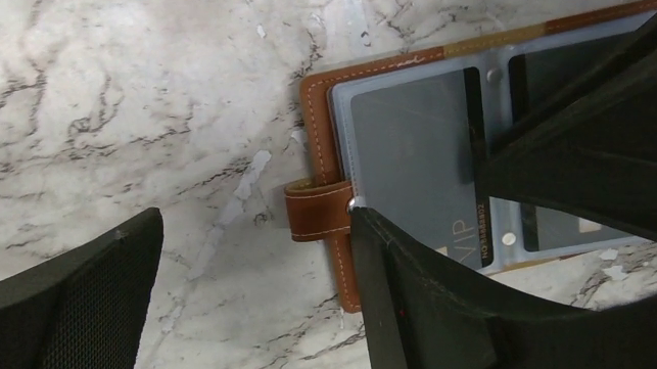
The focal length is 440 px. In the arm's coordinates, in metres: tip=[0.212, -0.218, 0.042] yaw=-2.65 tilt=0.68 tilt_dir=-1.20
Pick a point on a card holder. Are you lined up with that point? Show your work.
Card holder: at (320, 194)
Going straight down, the gripper lands at: (251, 191)
Gap right in the picture: about 0.026 m
Gap up in the picture: about 0.001 m
Picture right, in the arm's axes = (cos(yaw), sin(yaw)) = (cos(-2.65), sin(-2.65)) = (-0.882, -0.472)
Picture up, in the arm's axes = (-sin(yaw), cos(yaw)) = (0.472, -0.882)
Move = gap right * picture right + gap up * picture up = 0.026 * (-0.882, -0.472) + 0.001 * (0.472, -0.882) = (-0.022, -0.013) m
Goal = tip + move = (0.212, -0.218) + (-0.022, -0.013) = (0.190, -0.231) m
Length of the move = sqrt((-0.022)^2 + (-0.013)^2) = 0.026 m
Lined up (within 0.02 m)? 0.026 >= 0.02, so no
